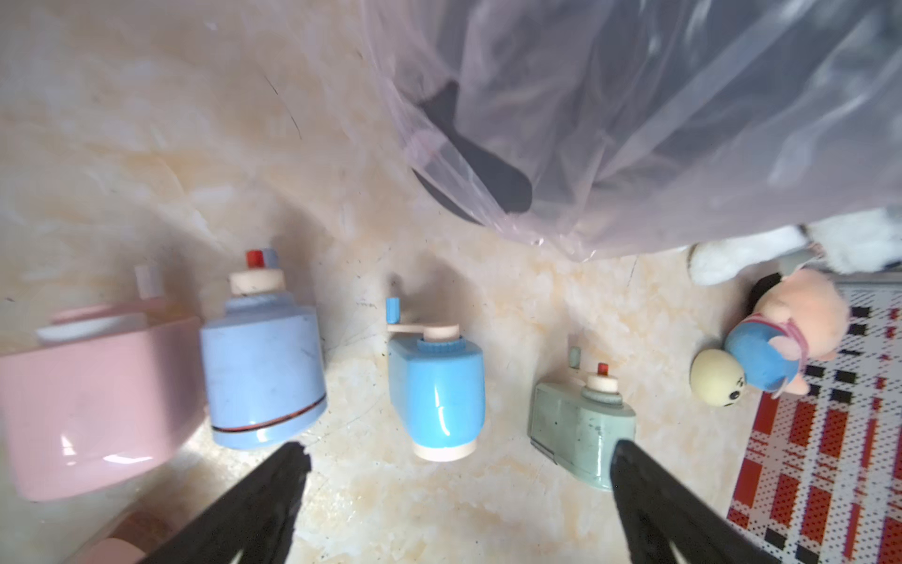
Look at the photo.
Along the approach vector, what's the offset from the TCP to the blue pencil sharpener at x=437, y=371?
That'd be 9.3 centimetres.
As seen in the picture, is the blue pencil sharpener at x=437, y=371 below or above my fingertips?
In the picture, the blue pencil sharpener at x=437, y=371 is above the fingertips.
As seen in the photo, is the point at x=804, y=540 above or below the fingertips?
The point at x=804, y=540 appears below the fingertips in the photo.
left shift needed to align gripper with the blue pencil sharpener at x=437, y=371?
yes
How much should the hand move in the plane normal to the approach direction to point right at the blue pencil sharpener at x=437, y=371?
Shift 1.2 centimetres left and 5.2 centimetres down.
